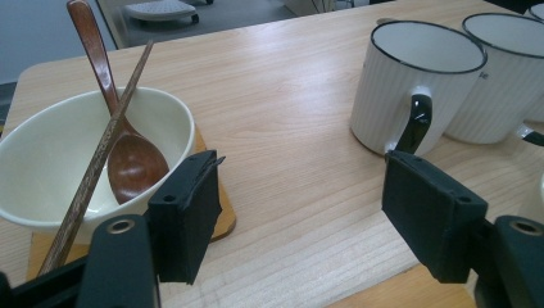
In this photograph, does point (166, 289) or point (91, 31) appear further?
point (91, 31)

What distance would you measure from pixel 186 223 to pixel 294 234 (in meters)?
0.15

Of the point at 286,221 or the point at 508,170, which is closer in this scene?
the point at 286,221

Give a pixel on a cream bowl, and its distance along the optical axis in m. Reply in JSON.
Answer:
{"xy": [39, 159], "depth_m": 0.192}

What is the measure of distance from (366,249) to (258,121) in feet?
0.54

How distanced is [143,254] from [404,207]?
75 mm

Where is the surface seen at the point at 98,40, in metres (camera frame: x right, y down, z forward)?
(-0.137, -0.089, 0.217)

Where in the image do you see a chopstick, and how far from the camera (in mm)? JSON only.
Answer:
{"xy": [96, 167], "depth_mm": 154}

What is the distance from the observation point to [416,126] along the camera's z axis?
0.596 ft

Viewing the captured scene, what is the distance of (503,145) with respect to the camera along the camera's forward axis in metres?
0.28

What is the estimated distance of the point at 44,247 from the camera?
0.20 metres

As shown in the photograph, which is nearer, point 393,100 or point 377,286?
point 377,286

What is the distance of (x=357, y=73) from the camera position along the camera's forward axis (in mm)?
364

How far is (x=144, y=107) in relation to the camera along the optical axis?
222 millimetres

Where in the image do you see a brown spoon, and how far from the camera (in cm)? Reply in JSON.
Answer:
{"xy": [128, 159], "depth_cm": 19.7}

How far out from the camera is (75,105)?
208mm

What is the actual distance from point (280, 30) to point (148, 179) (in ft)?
1.14

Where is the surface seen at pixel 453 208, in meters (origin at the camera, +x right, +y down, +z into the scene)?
(0.044, 0.013, 0.067)

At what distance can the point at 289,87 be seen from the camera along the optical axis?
1.115 feet

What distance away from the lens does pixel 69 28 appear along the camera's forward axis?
3.922 ft
